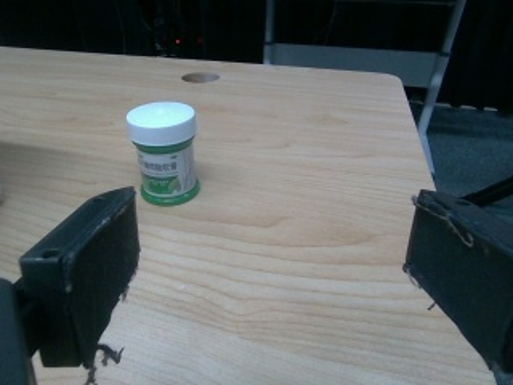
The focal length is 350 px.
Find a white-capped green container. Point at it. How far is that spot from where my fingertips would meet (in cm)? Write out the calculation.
Where the fingertips would meet: pixel (265, 212), depth ≈ 11.2 cm
White-capped green container: pixel (162, 121), depth ≈ 19.5 cm
Ahead = object depth - fingertip depth = 19.5 - 11.2 = 8.3 cm
Right of the fingertips ≈ -5.1 cm
Down from the fingertips ≈ -4.6 cm
Total distance = √(ahead² + right² + down²) = √(8.3² + (-5.1)² + (-4.6)²) = 10.8 cm
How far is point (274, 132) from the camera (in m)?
0.310
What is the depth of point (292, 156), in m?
0.274
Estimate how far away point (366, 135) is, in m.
0.306
